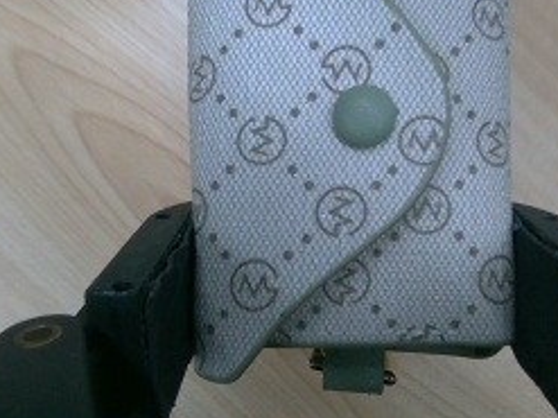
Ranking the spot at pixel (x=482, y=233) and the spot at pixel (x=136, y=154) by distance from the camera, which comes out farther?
The spot at pixel (x=136, y=154) sits farther back.
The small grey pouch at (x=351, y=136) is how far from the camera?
The camera is 0.071 meters from the small grey pouch at (x=351, y=136).
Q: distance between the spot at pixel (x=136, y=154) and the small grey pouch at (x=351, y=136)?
Roughly 0.104 meters.
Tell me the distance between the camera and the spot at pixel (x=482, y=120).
0.074 meters or so.
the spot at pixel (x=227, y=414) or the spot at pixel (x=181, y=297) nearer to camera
The spot at pixel (x=181, y=297) is in front.
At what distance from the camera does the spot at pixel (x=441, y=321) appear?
0.075 meters, roughly.
